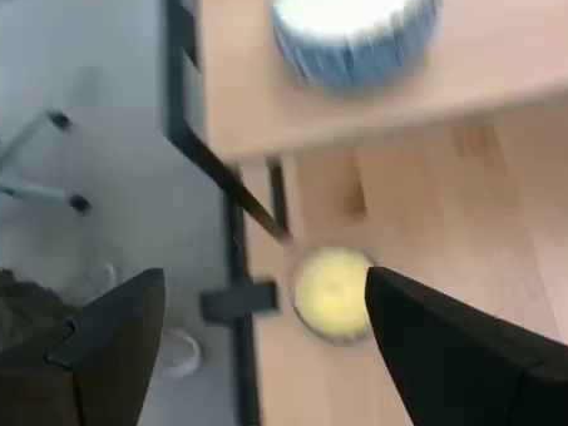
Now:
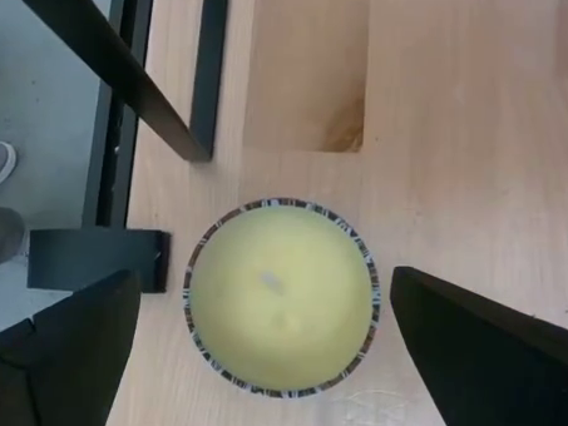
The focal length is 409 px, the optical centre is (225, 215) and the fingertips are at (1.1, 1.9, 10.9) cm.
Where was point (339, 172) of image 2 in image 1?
[358, 231]
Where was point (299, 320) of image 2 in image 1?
[349, 302]
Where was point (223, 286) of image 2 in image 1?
[310, 295]
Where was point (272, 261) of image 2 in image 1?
[330, 278]
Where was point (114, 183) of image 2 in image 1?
[239, 262]
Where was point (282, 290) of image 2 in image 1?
[339, 289]
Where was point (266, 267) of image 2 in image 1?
[329, 281]
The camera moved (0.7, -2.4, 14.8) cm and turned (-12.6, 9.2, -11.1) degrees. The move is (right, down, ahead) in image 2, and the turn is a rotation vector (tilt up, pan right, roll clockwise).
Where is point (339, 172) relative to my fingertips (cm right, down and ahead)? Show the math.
Same point in image 1: (358, 231)
Lens distortion: small
Without the rotation = (358, 231) rotated by (12.6, -9.2, 11.1) degrees = (293, 160)
Parallax in x = 293 - 339 = -46 px
Pixels from centre = 293 - 225 = 68 px
Depth = (focal length * move right - pixels from centre * move ahead) / parallax = (409 * 0.7 - 68 * 14.8) / (-46) = (286.3 - 1006.4) / (-46) = -720.1 / (-46) = 15.7 cm
Right of the camera = (x - centre x) * depth / focal length = (339 - 225) * 15.7 / 409 = 4.4 cm
Down from the camera = (y - centre y) * depth / focal length = (172 - 215) * 15.7 / 409 = -1.7 cm
From the fingertips = (right, down, depth) - fingertips = (4.4, -1.7, 15.7) - (1.1, 1.9, 10.9) = (3.3, -3.6, 4.8) cm
Between the fingers? no
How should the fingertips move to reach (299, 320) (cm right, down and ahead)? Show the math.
Same point in image 1: (349, 302)
Lens distortion: small
Without the rotation = (349, 302) rotated by (12.6, -9.2, 11.1) degrees = (269, 225)
Parallax in y = 225 - 320 = -95 px
Pixels from centre = 225 - 215 = 10 px
Depth = (focal length * move down - pixels from centre * move ahead) / parallax = (409 * (-2.4) - 10 * 14.8) / (-95) = (-981.6 - 148) / (-95) = -1129.6 / (-95) = 11.9 cm
Right of the camera = (x - centre x) * depth / focal length = (299 - 225) * 11.9 / 409 = 2.2 cm
Down from the camera = (y - centre y) * depth / focal length = (320 - 215) * 11.9 / 409 = 3.1 cm
From the fingertips = (right, down, depth) - fingertips = (2.2, 3.1, 11.9) - (1.1, 1.9, 10.9) = (1.1, 1.2, 1.0) cm
Between the fingers? maybe
